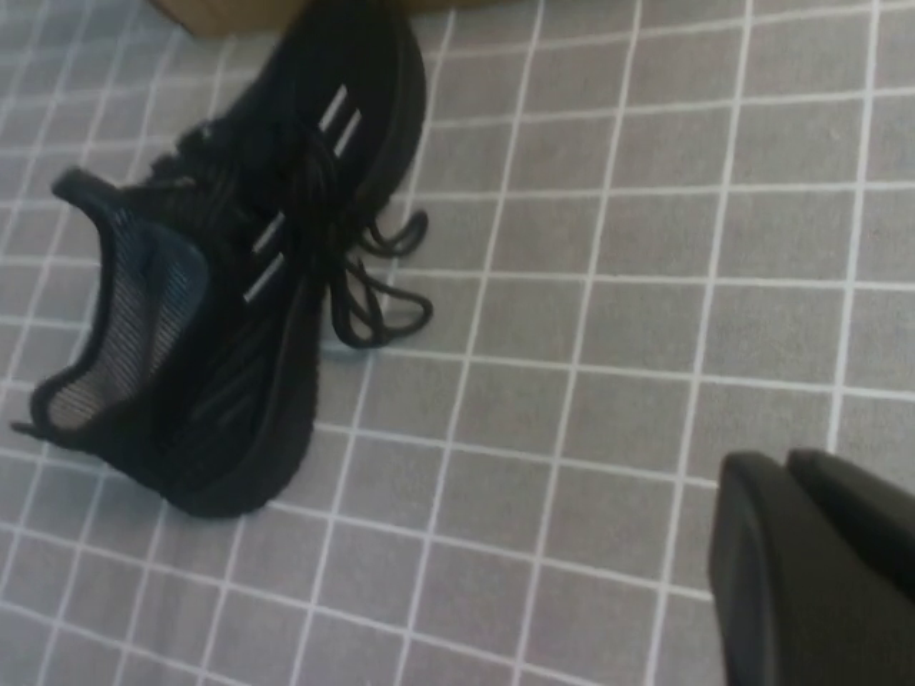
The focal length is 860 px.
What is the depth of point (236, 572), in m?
0.39
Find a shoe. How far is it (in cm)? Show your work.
Pixel: (242, 285)
Edges: (71, 448), (418, 47)
Apparent size = √((418 - 71)² + (448 - 47)²) = 530 px
Actual size ≈ 24.4 cm
Depth = focal length × actual size / apparent size = 860 × 24.4 / 530 = 39.6 cm
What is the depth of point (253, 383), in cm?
36.8
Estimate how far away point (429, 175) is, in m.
0.41
